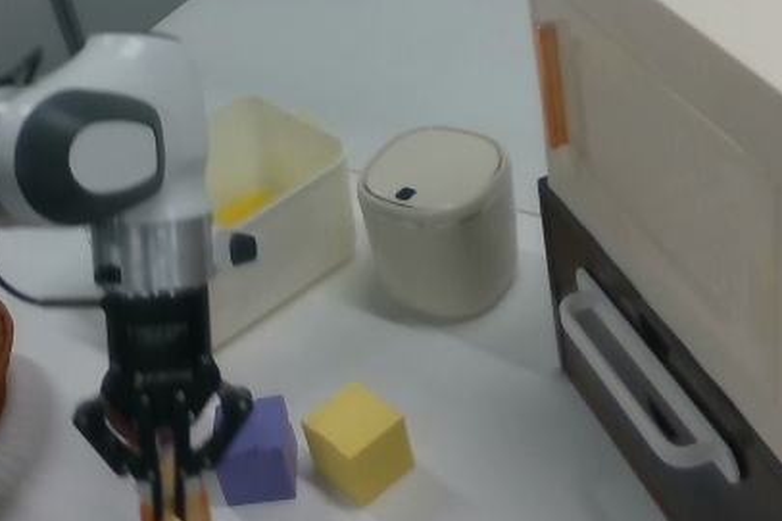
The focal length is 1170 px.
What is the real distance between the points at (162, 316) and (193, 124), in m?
0.133
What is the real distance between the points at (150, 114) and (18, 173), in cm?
10.2
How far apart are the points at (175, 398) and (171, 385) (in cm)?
1.1
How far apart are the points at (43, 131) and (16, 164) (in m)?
0.025
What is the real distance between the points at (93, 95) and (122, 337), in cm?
17.9
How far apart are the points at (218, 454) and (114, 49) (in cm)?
29.9
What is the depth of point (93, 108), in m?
0.724
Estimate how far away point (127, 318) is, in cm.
80.1
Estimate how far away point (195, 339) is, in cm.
81.1
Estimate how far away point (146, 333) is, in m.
0.799
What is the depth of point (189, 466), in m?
0.833
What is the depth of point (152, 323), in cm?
79.8
